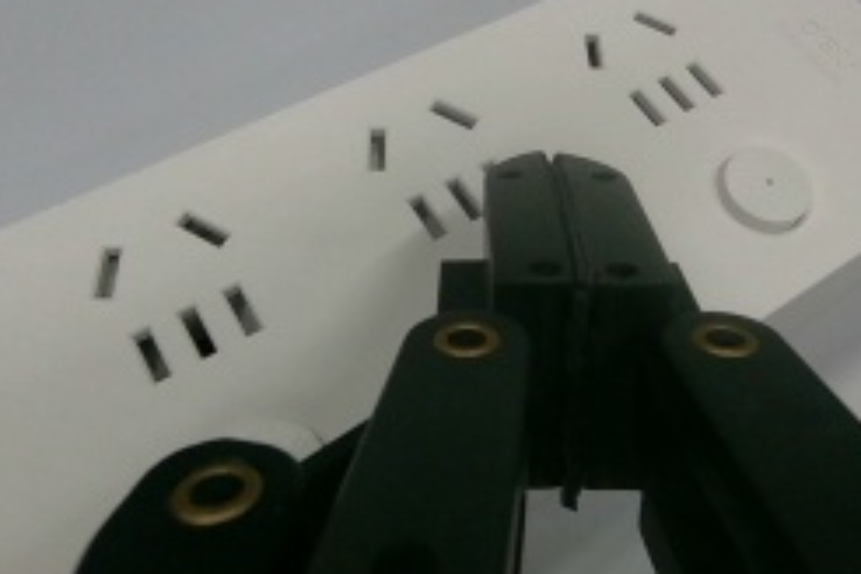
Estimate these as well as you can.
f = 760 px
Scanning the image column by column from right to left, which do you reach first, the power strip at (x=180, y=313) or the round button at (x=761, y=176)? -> The round button.
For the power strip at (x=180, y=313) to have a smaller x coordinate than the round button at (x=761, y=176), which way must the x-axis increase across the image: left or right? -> Right.
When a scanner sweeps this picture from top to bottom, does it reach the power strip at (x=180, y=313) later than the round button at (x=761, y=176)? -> Yes.
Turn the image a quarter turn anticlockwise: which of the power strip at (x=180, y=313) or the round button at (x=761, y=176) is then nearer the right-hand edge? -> The power strip.
